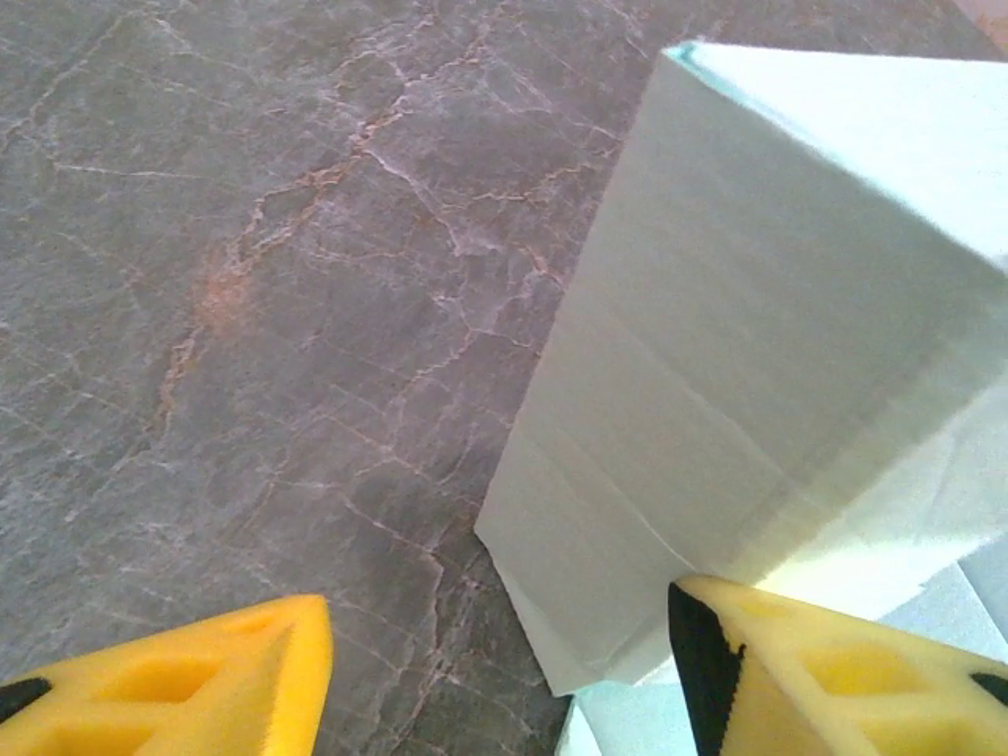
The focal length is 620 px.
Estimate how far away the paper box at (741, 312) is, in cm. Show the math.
True size ~ 6.6 cm
Endpoints: (741, 48), (741, 581)
Apparent size = 581 - 48 = 533 px
Distance from the camera = focal length * true size / apparent size = 620 * 6.6 / 533 = 7.7 cm
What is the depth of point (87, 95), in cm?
14.4
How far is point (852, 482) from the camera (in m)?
0.067
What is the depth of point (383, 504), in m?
0.131
